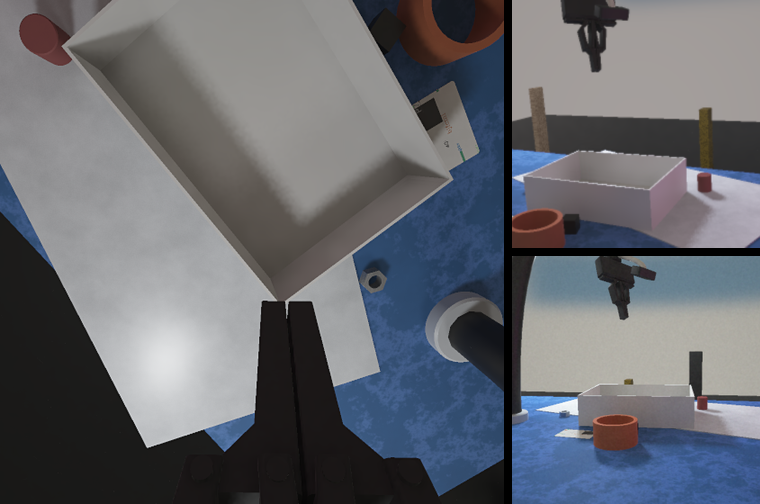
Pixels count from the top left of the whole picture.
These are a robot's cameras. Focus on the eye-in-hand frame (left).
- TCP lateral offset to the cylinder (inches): 7.5 left
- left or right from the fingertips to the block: right
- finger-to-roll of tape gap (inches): 13.0
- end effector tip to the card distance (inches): 14.5
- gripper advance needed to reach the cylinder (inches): 10.1
